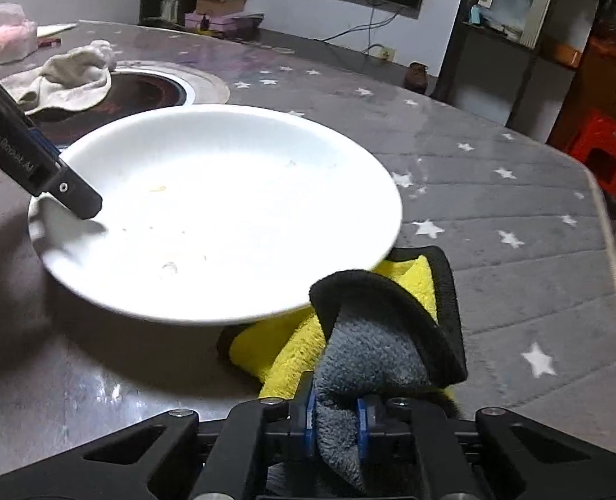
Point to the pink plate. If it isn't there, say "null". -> null
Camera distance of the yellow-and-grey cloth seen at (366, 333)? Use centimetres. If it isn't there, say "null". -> 12.5 centimetres
